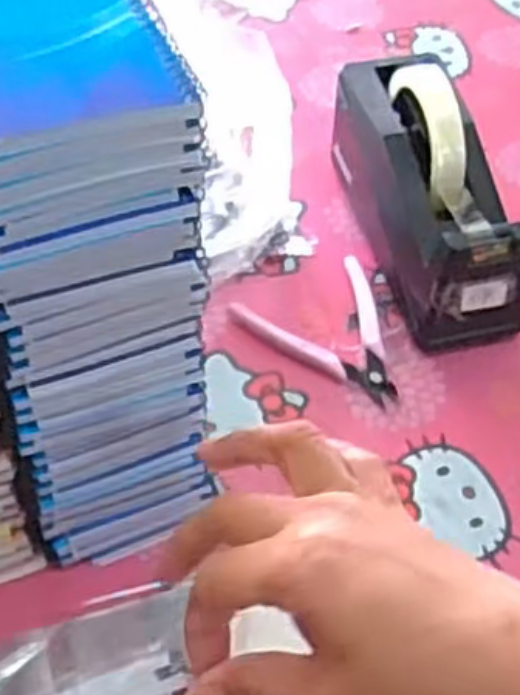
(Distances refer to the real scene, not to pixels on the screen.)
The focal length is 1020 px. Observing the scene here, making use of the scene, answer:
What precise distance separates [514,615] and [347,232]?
471 millimetres

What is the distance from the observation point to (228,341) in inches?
26.18

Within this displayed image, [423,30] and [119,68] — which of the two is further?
[423,30]

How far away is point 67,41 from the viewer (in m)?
0.406

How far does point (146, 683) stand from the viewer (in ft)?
1.269

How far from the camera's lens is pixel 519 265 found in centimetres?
62.4

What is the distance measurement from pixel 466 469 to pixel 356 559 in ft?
1.069

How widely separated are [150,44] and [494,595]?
0.811 ft

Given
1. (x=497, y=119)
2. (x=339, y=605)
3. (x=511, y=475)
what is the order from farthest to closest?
(x=497, y=119) → (x=511, y=475) → (x=339, y=605)

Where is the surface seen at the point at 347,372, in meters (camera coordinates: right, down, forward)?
(0.056, 0.016, 0.650)

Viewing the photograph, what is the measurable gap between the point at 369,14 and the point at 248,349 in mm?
414

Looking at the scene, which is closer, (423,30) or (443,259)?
(443,259)

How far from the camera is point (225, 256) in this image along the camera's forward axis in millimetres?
657

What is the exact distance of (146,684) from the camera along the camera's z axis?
1.268ft

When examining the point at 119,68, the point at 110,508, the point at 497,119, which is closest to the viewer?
the point at 119,68

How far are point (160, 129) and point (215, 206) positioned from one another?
26.6 cm

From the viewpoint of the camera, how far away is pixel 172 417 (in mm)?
525

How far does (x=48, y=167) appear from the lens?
1.265 feet

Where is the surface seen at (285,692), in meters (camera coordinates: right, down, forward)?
(0.008, 0.105, 0.309)

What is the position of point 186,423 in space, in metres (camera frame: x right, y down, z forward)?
(-0.038, 0.040, 0.536)

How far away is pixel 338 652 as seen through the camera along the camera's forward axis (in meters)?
0.295

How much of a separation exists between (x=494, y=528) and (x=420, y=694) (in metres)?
0.312

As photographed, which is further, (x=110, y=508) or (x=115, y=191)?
(x=110, y=508)
